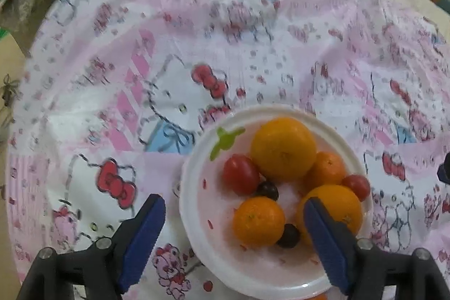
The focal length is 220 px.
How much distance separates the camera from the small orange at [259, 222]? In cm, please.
17 cm
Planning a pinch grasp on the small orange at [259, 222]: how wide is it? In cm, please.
5 cm
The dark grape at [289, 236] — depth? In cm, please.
18 cm
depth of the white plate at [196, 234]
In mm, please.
166 mm
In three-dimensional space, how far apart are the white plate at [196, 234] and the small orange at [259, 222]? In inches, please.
2 in
